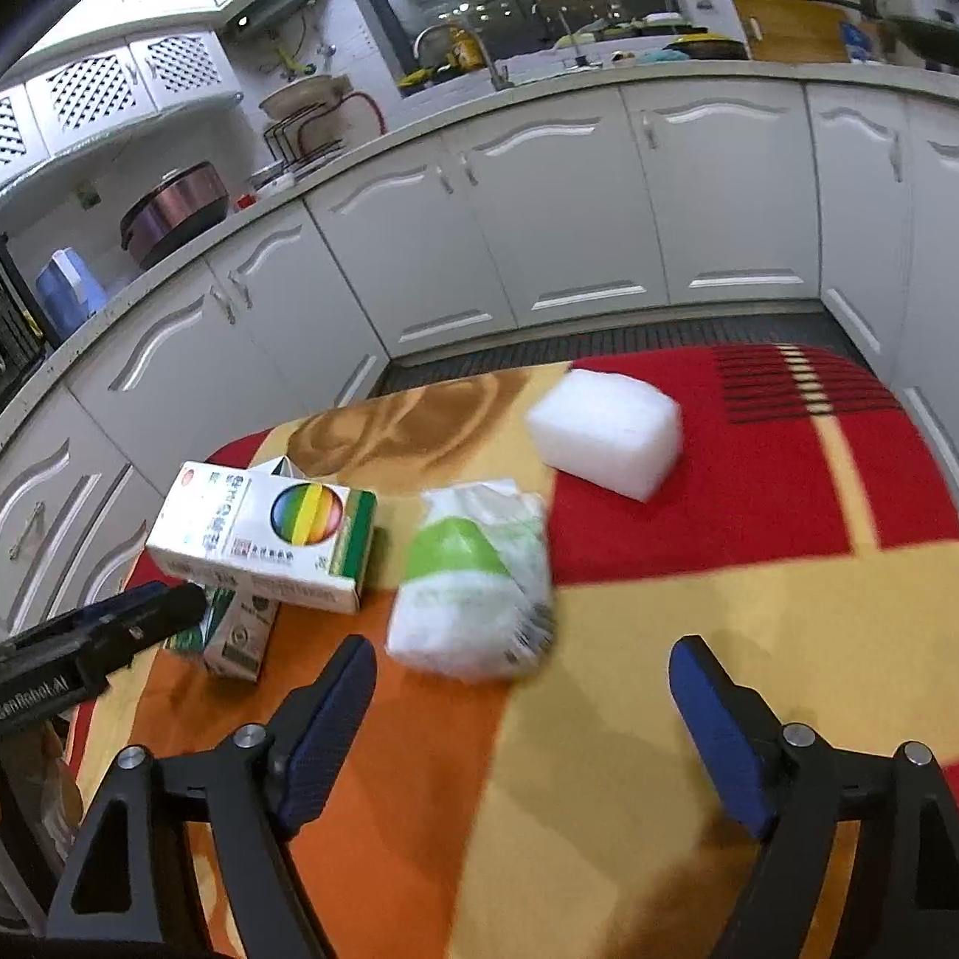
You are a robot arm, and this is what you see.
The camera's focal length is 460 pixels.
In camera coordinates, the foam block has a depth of 18 centimeters.
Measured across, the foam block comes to 6 centimeters.
